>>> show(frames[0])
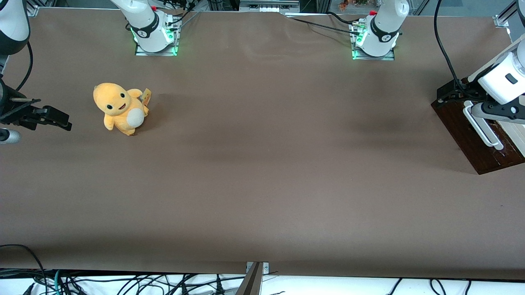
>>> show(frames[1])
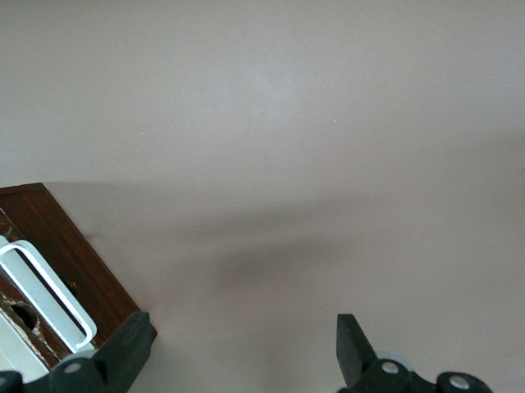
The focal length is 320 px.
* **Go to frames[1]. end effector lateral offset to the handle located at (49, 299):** Left by 27.2 centimetres.
